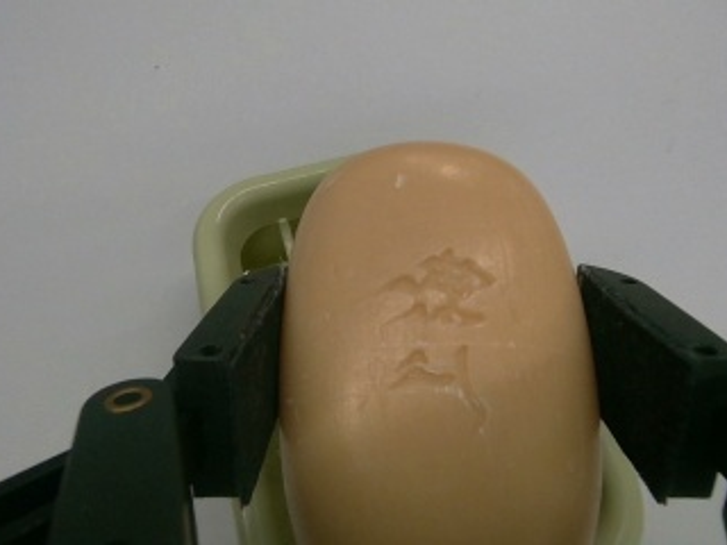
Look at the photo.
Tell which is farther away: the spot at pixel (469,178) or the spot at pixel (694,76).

The spot at pixel (694,76)

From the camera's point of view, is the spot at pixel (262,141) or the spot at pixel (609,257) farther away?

The spot at pixel (262,141)

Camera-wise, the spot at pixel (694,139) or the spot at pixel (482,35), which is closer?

The spot at pixel (694,139)

